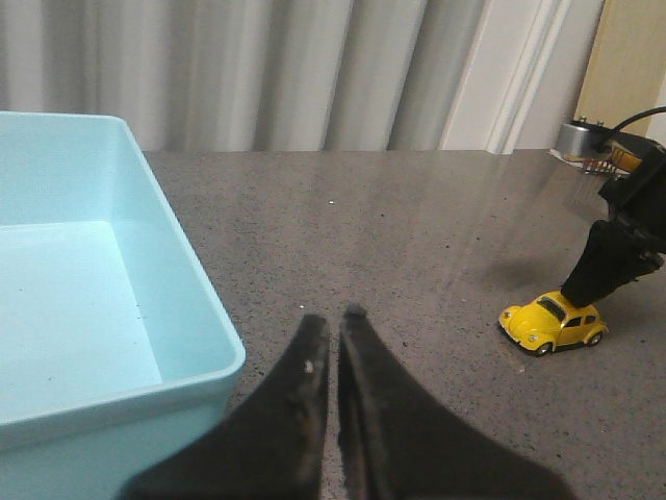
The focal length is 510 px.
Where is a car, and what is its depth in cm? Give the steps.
Location: (546, 325)
Endpoints: (505, 331), (598, 314)
Size in pixels = sqrt((598 - 505)^2 + (331 - 314)^2) = 95 px
True size ≈ 8.4 cm
Distance from the camera = focal length * true size / size in pixels = 510 * 8.4 / 95 = 45.1 cm
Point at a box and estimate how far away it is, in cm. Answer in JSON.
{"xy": [123, 354], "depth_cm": 33.5}
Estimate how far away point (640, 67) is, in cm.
88.6
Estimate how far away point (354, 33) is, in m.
0.730
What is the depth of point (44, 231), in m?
0.421
